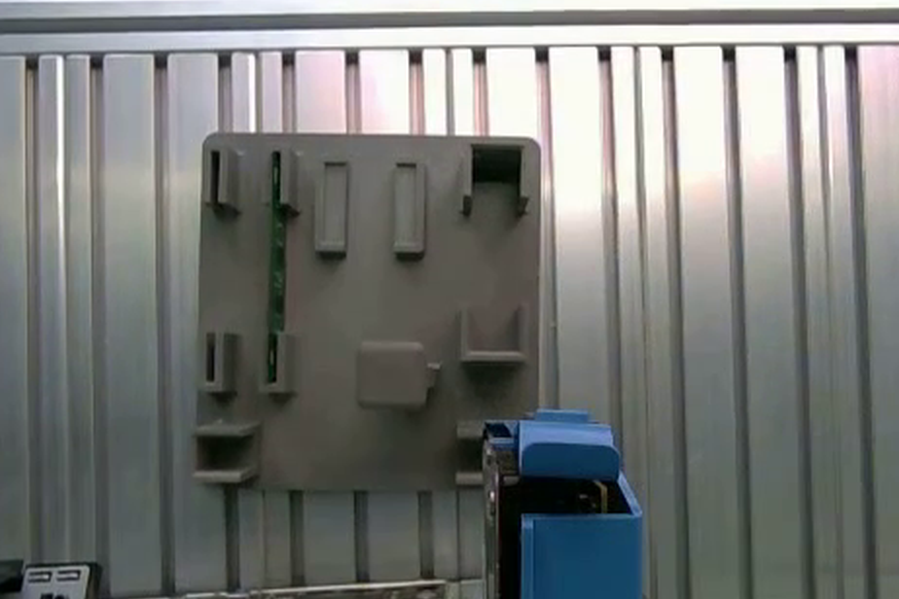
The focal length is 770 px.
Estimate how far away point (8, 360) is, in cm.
46.8
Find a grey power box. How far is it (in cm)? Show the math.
Location: (370, 265)
Opposite edges: (365, 488), (370, 136)
Apparent span = √((370 - 365)² + (488 - 136)²) = 352 px
Real span ≈ 21.4 cm
Depth = focal length × real span / apparent span = 770 × 21.4 / 352 = 46.8 cm
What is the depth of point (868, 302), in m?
0.486
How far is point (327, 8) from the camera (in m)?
0.476
